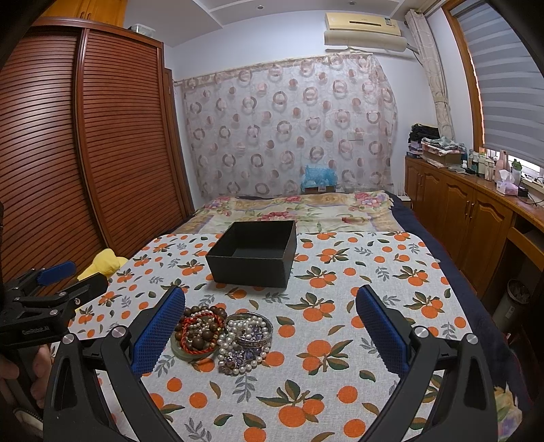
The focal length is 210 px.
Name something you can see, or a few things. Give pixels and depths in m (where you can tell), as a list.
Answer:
- wooden wardrobe (84,153)
- small round tin (250,331): 0.220 m

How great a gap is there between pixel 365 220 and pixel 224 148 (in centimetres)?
171.5

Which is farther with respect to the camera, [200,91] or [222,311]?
[200,91]

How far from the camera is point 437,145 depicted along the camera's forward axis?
117.9 cm

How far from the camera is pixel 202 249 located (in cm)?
46.2

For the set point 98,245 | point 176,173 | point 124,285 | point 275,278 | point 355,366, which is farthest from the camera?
point 176,173

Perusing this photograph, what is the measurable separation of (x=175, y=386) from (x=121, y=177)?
1078 mm

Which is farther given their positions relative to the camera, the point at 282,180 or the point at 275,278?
the point at 282,180

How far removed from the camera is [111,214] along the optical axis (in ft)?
2.678

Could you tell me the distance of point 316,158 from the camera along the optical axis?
2.086 meters

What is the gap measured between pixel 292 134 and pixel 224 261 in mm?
2005

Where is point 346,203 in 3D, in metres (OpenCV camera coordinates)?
(0.519, -0.175, 1.368)

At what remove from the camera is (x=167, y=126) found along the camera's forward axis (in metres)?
1.218

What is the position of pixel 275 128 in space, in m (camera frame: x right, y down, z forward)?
(0.045, -1.055, 2.004)

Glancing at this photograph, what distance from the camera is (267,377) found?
18.8 centimetres

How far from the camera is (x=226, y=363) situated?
0.198 metres

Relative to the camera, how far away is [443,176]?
118.1 cm

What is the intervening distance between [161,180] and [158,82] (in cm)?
72.4
